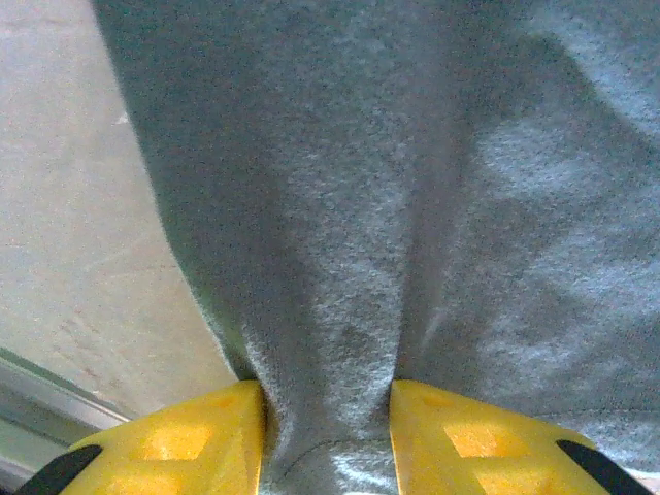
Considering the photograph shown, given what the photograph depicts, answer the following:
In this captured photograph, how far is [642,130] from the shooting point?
6.7 centimetres

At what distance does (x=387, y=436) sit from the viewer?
0.311 ft

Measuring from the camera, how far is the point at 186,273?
0.08 m

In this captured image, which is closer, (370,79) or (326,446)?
(370,79)

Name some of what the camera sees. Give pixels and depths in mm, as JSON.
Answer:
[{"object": "t-shirt", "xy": [413, 186], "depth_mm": 71}]

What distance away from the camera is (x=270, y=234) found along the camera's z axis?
7.4 cm

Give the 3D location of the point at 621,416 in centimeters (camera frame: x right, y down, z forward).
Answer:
(7.1, 4.0, 9.5)

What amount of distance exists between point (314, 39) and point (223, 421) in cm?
6.5

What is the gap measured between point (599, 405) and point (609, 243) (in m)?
0.04

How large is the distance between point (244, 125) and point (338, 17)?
22mm

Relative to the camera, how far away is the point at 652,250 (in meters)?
0.08

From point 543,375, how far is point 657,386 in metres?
0.03

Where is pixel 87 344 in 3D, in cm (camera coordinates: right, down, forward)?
(-5.1, 2.1, 8.7)

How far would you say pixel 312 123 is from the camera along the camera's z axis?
0.07 metres

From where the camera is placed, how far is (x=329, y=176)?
2.75 inches

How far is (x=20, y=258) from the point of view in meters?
0.08

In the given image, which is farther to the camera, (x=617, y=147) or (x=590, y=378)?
(x=590, y=378)
